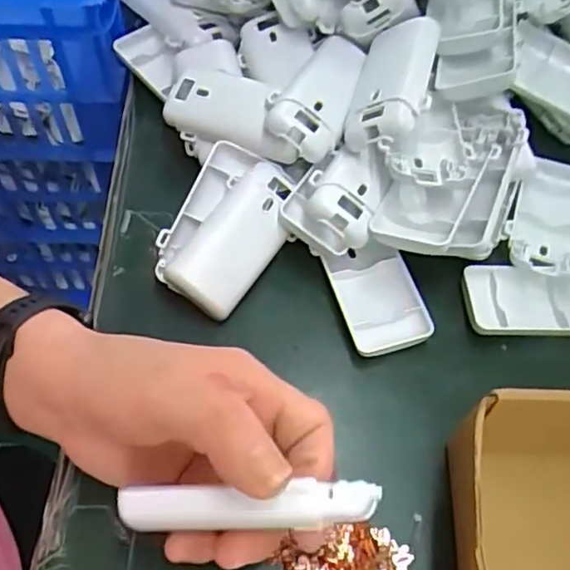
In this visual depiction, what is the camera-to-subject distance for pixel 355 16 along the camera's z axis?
380 millimetres

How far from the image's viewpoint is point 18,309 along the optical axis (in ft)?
0.91

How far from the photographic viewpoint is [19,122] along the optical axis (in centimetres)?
50.2

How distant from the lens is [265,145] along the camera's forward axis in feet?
1.21

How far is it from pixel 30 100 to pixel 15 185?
0.385ft

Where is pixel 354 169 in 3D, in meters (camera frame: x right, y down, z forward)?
(0.039, -0.065, 0.357)

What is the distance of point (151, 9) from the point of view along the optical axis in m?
0.46

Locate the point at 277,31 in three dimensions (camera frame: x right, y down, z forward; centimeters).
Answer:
(-0.5, -16.2, 40.3)

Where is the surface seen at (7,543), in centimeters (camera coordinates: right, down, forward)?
(-17.5, 16.4, 40.2)

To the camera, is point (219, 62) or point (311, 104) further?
point (219, 62)

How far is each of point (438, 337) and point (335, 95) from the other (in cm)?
15.2

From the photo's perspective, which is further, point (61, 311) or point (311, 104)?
point (311, 104)

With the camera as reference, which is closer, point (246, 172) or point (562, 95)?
point (246, 172)

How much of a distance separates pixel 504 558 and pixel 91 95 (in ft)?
1.33

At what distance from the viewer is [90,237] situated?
25.11 inches

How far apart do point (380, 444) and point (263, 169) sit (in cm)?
16.7

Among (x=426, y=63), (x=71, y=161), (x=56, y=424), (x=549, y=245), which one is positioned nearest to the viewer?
(x=56, y=424)

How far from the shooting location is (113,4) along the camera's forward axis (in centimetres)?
40.9

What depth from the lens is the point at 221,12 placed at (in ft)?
1.42

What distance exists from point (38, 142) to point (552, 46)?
397 millimetres

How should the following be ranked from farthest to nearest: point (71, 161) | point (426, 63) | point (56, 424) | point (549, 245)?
point (71, 161)
point (549, 245)
point (426, 63)
point (56, 424)

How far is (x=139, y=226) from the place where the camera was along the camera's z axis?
1.279ft

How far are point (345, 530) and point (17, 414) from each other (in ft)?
0.52
